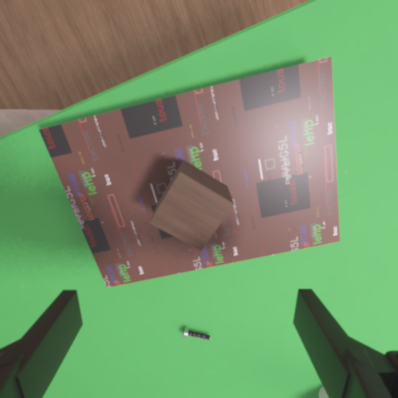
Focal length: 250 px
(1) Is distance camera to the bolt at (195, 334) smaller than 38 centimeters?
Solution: Yes.
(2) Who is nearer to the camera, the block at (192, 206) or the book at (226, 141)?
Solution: block
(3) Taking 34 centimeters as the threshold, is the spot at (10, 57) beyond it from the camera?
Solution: Yes.
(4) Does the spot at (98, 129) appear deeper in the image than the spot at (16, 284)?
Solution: No.
